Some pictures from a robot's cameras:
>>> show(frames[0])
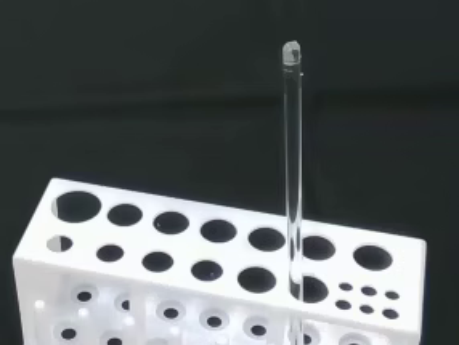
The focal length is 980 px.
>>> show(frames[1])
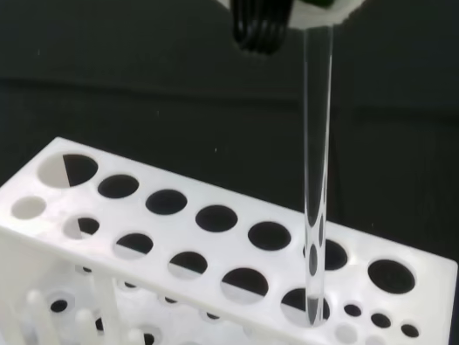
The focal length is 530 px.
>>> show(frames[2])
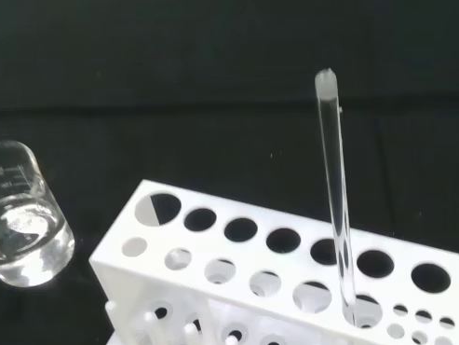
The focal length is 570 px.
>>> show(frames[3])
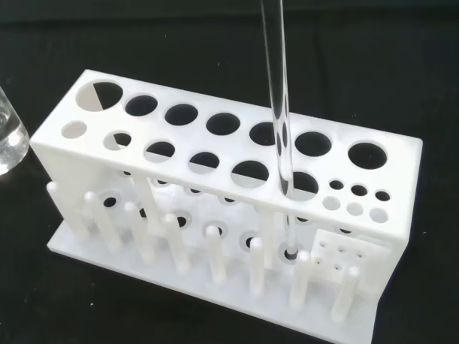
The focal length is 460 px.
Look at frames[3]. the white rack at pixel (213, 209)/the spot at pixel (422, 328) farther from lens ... white rack at pixel (213, 209)
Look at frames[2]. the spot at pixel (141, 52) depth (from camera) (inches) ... 26.0
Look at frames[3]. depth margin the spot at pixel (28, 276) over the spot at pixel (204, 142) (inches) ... 2.0
